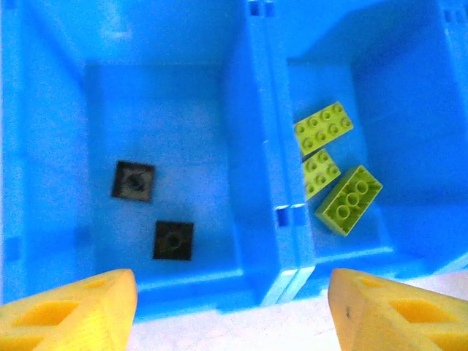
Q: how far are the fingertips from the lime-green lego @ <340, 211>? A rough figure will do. 21 cm
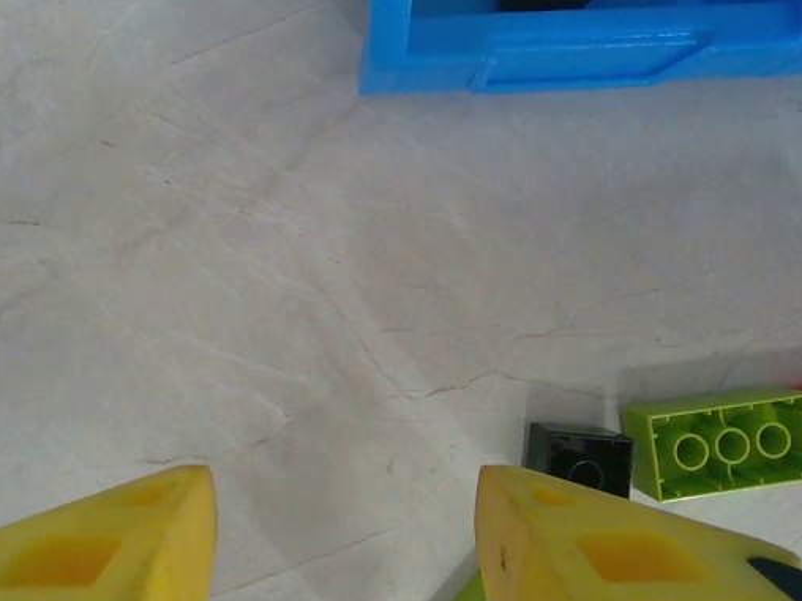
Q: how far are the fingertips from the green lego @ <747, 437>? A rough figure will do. 21 cm
